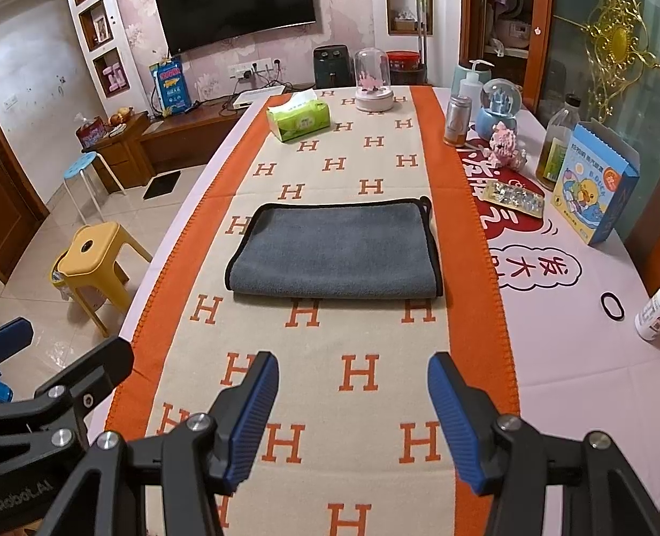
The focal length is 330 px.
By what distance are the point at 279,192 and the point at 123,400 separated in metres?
0.453

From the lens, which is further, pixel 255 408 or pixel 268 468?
pixel 268 468

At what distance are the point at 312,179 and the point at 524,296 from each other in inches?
17.20

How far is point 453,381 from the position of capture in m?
0.100

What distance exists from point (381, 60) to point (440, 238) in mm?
538

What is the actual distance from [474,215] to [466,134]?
0.246 m

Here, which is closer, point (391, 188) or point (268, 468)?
point (268, 468)

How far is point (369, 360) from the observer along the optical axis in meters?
0.376

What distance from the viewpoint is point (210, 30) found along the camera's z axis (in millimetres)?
1698

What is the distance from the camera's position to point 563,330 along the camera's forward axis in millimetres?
353

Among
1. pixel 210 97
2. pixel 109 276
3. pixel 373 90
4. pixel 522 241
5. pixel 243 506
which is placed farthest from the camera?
pixel 210 97

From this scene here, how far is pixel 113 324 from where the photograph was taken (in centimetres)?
142.0

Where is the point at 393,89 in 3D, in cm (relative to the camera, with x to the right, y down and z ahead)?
(19.4, -56.9, 91.3)

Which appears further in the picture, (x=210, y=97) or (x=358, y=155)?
(x=210, y=97)

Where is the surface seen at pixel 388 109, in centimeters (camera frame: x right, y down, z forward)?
(15.3, -43.1, 80.5)

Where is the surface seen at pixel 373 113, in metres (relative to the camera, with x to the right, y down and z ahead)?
(0.109, -0.411, 0.797)

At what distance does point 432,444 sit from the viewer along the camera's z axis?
299 mm

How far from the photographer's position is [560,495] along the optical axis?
223 mm

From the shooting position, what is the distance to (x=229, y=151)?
0.760m

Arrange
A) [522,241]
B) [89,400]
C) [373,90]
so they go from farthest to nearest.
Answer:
[373,90], [522,241], [89,400]

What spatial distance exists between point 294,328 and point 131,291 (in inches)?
59.93

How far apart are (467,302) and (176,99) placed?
8.358 ft

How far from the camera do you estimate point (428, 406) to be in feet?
1.079
